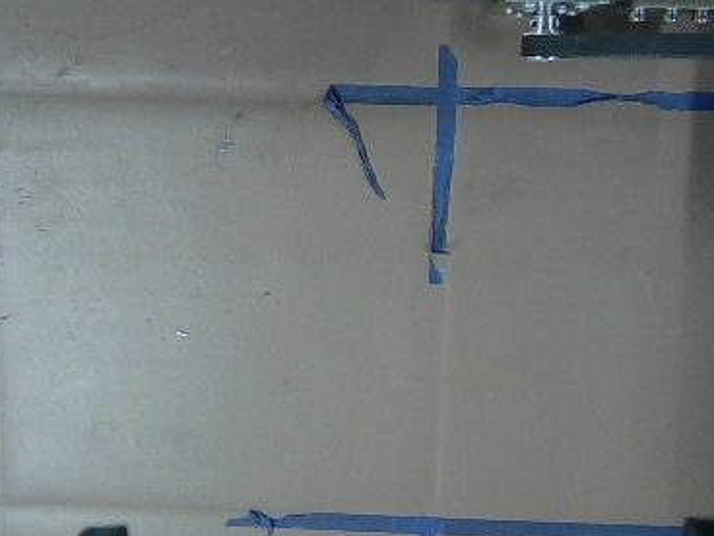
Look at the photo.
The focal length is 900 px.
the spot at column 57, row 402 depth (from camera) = 50.9 centimeters
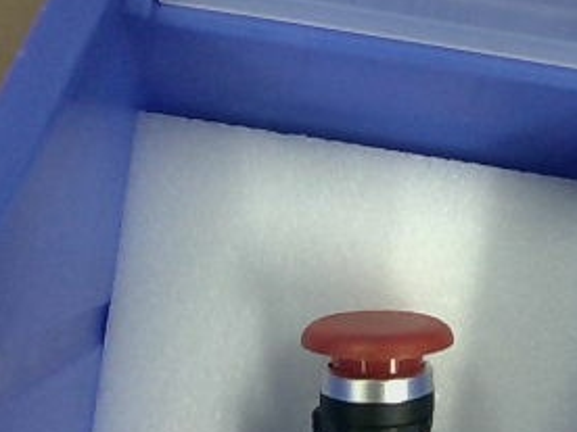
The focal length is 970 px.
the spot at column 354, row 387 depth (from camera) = 23.6 centimeters
